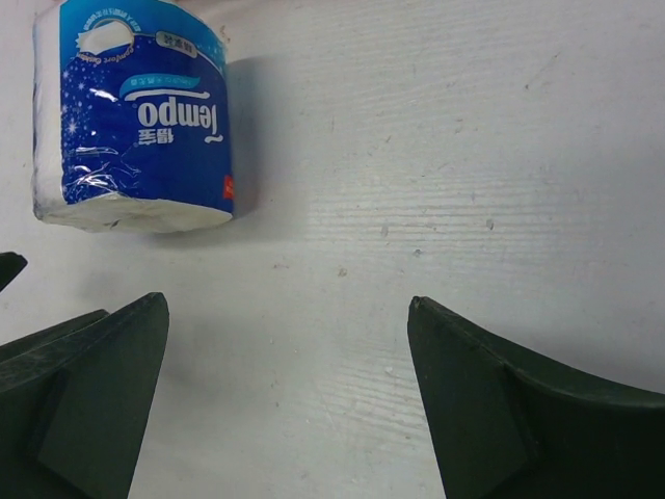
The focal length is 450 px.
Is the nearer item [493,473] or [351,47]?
[493,473]

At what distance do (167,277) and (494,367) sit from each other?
266mm

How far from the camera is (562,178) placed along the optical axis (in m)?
0.215

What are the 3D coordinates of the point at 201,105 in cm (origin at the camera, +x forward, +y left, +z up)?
(23.8, 7.1, 7.8)

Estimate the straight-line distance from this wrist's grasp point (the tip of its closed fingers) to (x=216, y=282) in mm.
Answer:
157

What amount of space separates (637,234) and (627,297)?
2.7 centimetres

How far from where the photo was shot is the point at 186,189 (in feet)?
0.740

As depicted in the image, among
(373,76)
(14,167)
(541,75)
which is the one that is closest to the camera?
(541,75)

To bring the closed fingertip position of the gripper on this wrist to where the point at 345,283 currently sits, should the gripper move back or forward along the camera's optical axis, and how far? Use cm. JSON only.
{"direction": "forward", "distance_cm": 10.7}

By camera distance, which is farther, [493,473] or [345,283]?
[345,283]

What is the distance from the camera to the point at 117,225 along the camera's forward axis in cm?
26.6

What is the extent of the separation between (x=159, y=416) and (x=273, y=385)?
0.099 m

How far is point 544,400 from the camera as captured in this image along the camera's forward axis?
0.237 feet

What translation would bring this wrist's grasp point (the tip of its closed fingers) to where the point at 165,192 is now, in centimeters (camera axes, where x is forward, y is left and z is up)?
(6.7, 6.7, 4.6)

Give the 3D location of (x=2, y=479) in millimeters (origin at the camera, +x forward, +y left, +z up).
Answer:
(62, 49, -34)

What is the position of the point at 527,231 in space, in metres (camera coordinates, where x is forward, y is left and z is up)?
(0.220, -0.091, 0.009)

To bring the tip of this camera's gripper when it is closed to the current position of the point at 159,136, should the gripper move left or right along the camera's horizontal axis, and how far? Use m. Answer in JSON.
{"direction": "left", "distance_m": 0.070}

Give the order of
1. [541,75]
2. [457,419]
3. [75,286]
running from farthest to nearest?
[75,286]
[541,75]
[457,419]

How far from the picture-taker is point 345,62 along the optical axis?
0.265 meters

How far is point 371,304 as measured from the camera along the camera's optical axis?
0.248 metres

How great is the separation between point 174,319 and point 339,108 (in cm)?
17.9

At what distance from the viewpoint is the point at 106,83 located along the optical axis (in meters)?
0.209

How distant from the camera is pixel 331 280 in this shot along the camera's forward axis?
0.259 meters

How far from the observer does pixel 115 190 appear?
205mm

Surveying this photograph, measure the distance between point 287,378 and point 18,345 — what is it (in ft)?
0.467

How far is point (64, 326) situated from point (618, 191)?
277mm

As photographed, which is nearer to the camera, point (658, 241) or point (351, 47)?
point (658, 241)
